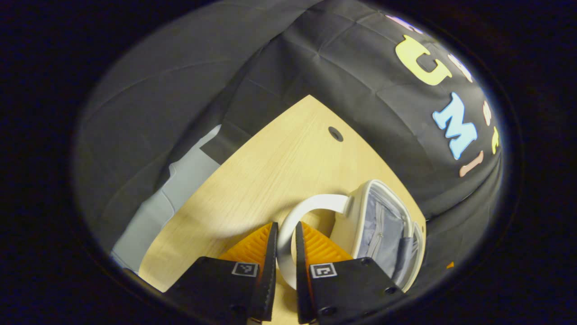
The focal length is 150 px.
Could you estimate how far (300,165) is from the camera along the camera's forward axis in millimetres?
271

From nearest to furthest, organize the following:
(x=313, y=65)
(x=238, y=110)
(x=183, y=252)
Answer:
1. (x=183, y=252)
2. (x=313, y=65)
3. (x=238, y=110)

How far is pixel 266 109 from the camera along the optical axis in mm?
854

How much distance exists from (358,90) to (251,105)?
0.649 metres

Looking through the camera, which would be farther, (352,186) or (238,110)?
(238,110)

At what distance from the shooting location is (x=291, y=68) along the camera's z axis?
2.035 ft

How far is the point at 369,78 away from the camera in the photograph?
50.5cm

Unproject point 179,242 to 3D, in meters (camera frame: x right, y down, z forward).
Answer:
(-0.127, 0.101, 0.107)

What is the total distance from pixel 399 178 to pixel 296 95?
0.873 metres

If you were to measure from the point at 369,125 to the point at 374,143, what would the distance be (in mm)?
120

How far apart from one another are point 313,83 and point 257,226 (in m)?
0.767

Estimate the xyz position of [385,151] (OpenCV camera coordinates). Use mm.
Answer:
(562, -90, 705)

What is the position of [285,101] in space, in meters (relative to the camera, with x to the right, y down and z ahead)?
(-0.022, -0.425, 0.775)

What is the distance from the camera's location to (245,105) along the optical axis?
0.850 metres

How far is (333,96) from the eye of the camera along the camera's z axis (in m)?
0.649

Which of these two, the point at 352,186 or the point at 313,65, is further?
the point at 313,65

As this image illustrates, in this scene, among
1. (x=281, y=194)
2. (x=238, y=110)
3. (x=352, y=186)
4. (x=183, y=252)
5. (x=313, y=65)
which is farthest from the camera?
(x=238, y=110)

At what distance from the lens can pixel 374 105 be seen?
0.584m

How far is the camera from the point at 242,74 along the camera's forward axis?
2.026ft

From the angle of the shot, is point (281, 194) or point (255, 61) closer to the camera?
point (281, 194)

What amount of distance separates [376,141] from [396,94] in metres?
0.333

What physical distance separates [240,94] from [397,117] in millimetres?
946

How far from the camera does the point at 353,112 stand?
0.660 metres
